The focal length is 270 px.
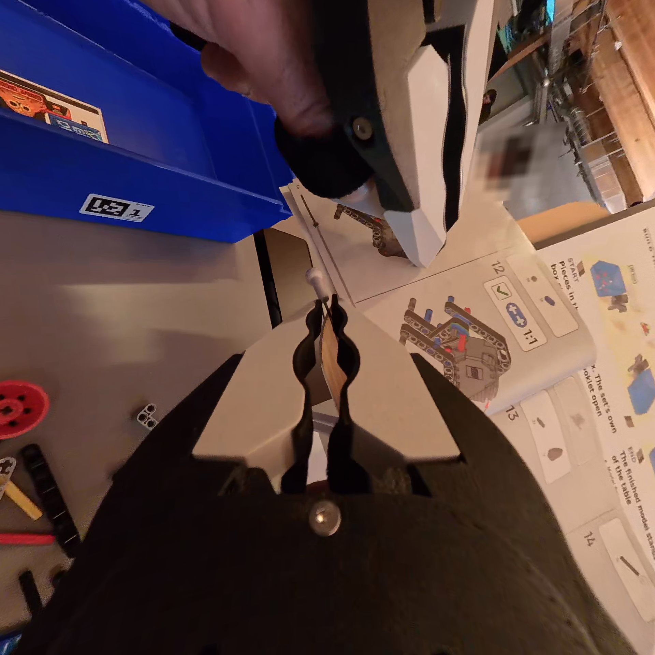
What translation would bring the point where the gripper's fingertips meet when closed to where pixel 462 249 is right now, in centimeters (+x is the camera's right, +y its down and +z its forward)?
(7.9, -3.1, 1.0)

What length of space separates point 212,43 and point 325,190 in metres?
0.07

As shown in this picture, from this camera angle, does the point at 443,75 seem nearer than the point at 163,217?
Yes

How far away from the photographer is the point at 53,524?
15.9 centimetres

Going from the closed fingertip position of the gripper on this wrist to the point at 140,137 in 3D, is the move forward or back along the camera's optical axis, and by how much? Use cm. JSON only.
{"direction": "forward", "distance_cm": 11.6}

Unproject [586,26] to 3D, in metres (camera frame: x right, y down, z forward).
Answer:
(4.389, -5.100, 4.655)

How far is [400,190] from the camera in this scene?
0.09m

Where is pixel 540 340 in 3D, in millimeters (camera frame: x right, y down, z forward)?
(117, 7, 151)

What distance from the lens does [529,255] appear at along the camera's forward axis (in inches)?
6.44

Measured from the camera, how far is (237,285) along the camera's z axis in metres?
0.32

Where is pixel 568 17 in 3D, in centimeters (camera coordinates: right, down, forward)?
(394.3, -506.5, 449.6)

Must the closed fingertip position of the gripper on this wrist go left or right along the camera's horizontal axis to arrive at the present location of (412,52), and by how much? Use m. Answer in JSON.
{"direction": "right", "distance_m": 0.020}

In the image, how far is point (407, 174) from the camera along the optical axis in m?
0.09

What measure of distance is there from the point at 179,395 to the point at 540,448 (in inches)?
10.40

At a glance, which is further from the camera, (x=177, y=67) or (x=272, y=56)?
(x=177, y=67)

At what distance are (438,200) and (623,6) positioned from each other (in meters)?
7.07

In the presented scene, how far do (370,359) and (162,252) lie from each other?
0.824 feet

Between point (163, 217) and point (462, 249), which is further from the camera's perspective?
point (163, 217)

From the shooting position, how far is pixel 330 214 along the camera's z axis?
6.90 inches

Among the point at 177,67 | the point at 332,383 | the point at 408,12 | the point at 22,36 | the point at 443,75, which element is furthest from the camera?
the point at 177,67

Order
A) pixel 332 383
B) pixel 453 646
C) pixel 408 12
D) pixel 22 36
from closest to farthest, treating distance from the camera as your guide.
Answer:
pixel 453 646
pixel 408 12
pixel 332 383
pixel 22 36

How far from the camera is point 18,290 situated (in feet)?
0.58

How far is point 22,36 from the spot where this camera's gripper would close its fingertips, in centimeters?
32.2

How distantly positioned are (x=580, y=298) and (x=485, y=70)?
14.8 centimetres

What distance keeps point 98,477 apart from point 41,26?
35.9cm

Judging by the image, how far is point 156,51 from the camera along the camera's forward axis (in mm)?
276

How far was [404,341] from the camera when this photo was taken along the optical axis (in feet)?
0.47
